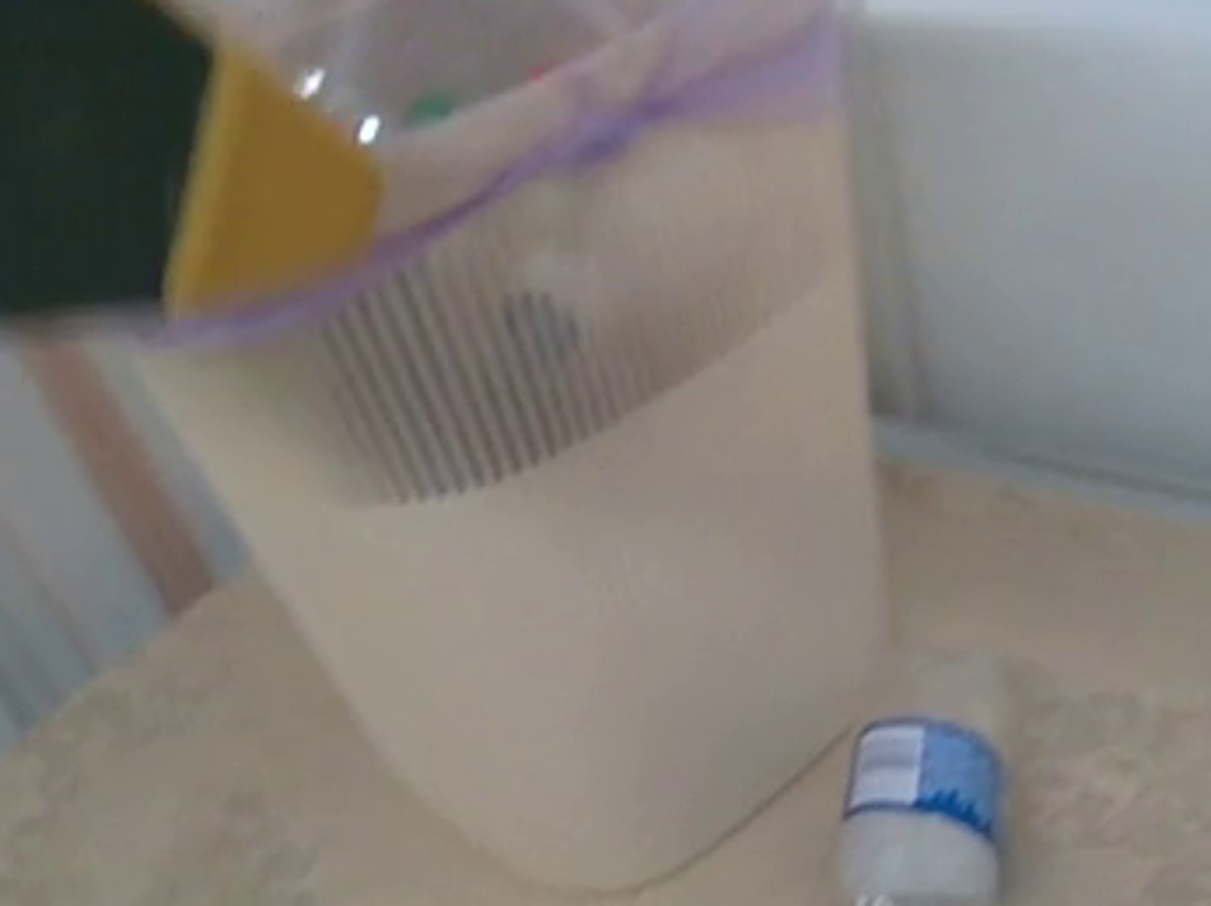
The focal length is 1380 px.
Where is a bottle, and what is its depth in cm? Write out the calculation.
Pixel: (925, 802)
Edge pixels: (840, 854), (997, 864)
Apparent span = √((997 − 840)² + (864 − 854)²) = 157 px
True span ≈ 5.3 cm
Depth = focal length × true span / apparent span = 1380 × 5.3 / 157 = 46.6 cm
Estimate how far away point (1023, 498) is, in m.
0.674
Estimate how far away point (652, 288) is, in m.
0.401
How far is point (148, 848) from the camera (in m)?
0.618
